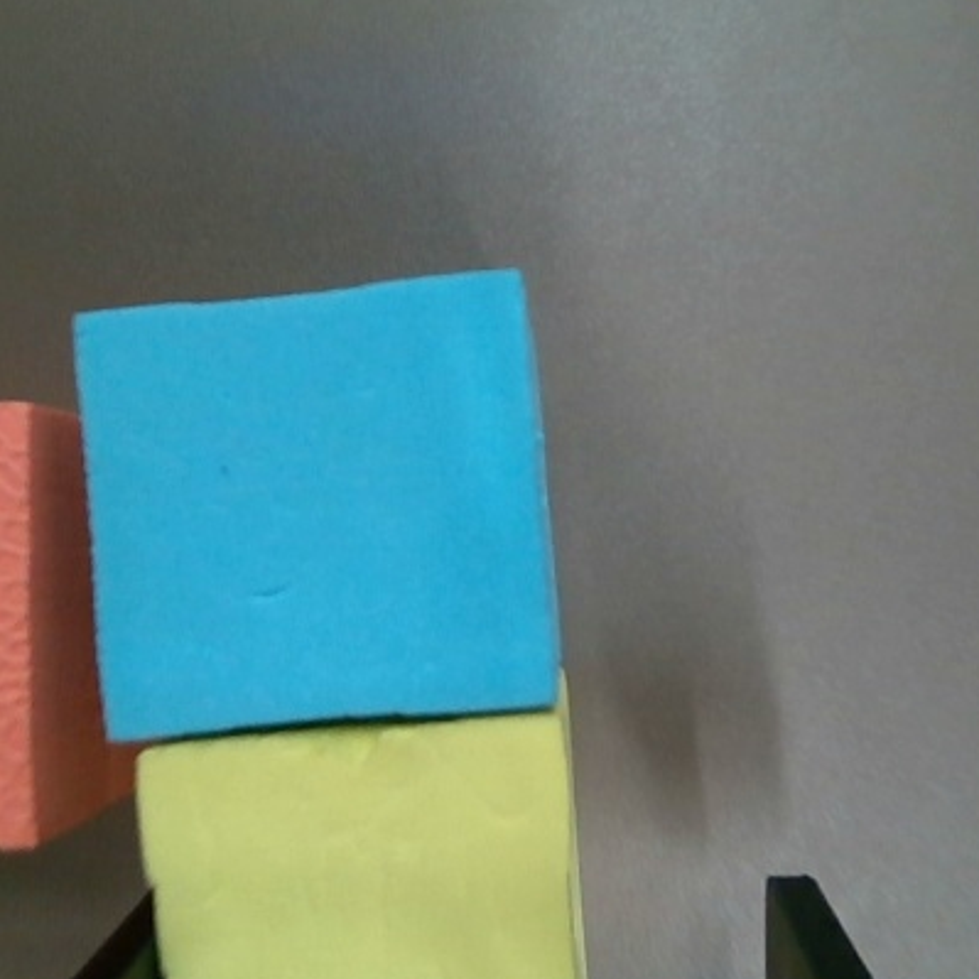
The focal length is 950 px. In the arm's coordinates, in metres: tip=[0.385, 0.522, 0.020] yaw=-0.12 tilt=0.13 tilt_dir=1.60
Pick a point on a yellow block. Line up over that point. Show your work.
Yellow block: at (361, 940)
Where the gripper would land: (488, 894)
Error right in the image ~ -0.014 m
Error up in the image ~ 0.008 m (measured parallel to the ground, though from here the point appears below the landing spot)
Image right, in the arm's axes = (cos(yaw), sin(yaw)) = (cos(-0.12), sin(-0.12)) = (0.993, -0.120)
Image up, in the arm's axes = (-sin(yaw), cos(yaw)) = (0.120, 0.993)
Move = error right * image right + error up * image up = -0.014 * (0.993, -0.120) + 0.008 * (0.120, 0.993) = (-0.013, 0.010) m
Target = tip + move = (0.385, 0.522) + (-0.013, 0.010) = (0.372, 0.532) m
Distance to move = sqrt((-0.013)**2 + 0.010**2) = 0.016 m
Lined up already (within 0.02 m)? 0.016 < 0.02, so yes
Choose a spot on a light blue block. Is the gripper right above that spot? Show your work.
Light blue block: at (320, 509)
Where the gripper would land: (488, 894)
Error right in the image ~ -0.018 m
Error up in the image ~ 0.065 m
Image right, in the arm's axes = (cos(yaw), sin(yaw)) = (cos(-0.12), sin(-0.12)) = (0.993, -0.120)
Image up, in the arm's axes = (-sin(yaw), cos(yaw)) = (0.120, 0.993)
Move = error right * image right + error up * image up = -0.018 * (0.993, -0.120) + 0.065 * (0.120, 0.993) = (-0.010, 0.067) m
Target = tip + move = (0.385, 0.522) + (-0.010, 0.067) = (0.375, 0.589) m
Distance to move = sqrt((-0.010)**2 + 0.067**2) = 0.068 m
Lined up (within 0.02 m)? 0.068 >= 0.02, so no
